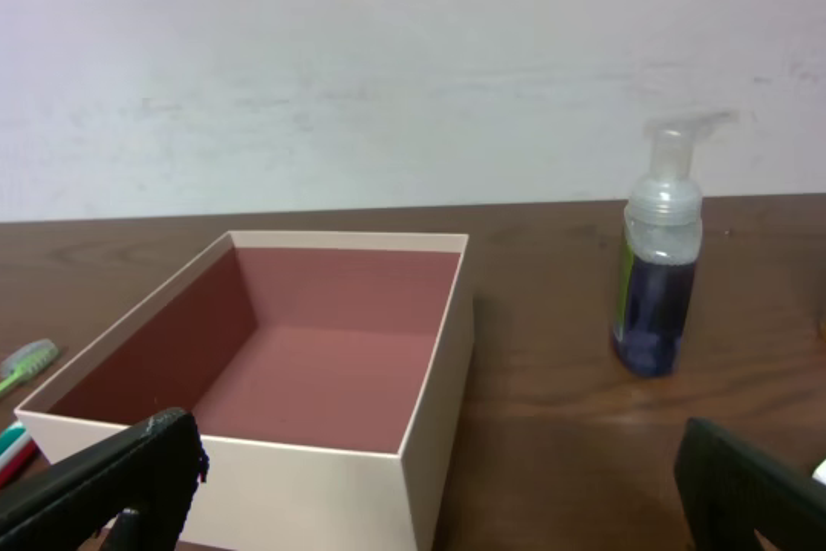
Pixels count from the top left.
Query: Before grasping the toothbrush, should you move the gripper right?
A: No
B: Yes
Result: A: No
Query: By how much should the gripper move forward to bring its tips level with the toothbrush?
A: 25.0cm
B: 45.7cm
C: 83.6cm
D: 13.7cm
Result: A: 25.0cm
